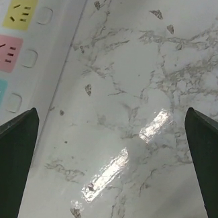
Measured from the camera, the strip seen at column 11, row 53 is 9.6 inches away.
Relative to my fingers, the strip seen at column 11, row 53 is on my left.
